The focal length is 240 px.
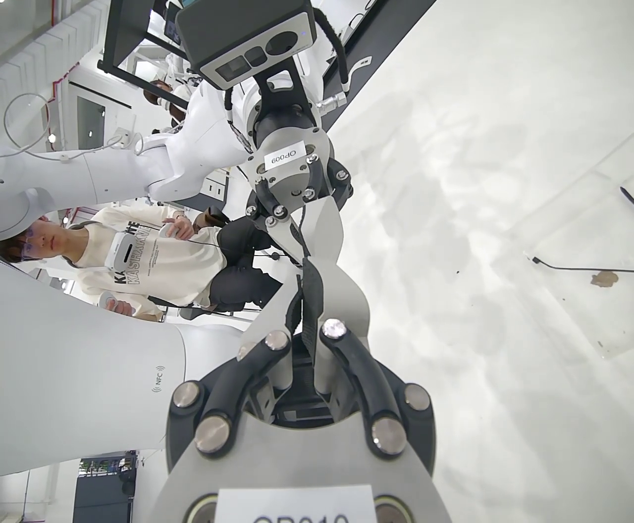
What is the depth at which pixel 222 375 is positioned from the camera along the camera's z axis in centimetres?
7.0

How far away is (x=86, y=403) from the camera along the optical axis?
0.281 meters

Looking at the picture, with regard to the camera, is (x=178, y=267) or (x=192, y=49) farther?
(x=178, y=267)

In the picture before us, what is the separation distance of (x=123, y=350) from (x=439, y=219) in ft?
1.447

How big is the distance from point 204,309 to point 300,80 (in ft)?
3.291

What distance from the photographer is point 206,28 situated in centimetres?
10.5

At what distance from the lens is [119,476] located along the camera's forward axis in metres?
2.374

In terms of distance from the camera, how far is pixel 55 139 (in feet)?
9.872

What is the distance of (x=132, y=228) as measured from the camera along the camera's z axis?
33.50 inches

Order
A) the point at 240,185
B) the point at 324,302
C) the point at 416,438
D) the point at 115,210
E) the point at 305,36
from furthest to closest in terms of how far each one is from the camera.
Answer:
the point at 240,185 → the point at 115,210 → the point at 305,36 → the point at 324,302 → the point at 416,438

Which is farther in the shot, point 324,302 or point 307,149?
point 307,149

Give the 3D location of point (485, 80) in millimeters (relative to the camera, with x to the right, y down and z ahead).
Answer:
(181, -184, 224)

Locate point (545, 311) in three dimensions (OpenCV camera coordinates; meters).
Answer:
(0.170, 0.037, 0.160)

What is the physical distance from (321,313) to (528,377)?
0.594 feet

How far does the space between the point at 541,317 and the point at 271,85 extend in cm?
27.7

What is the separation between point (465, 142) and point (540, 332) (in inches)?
7.30

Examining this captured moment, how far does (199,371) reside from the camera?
393 mm

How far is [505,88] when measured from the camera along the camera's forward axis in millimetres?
206

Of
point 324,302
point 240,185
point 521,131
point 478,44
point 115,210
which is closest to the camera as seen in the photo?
point 324,302

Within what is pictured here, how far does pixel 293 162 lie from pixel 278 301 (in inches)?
4.84

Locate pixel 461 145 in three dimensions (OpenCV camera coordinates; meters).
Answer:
(0.157, -0.117, 0.235)

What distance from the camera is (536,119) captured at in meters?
0.184

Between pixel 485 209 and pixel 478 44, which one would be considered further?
pixel 478 44
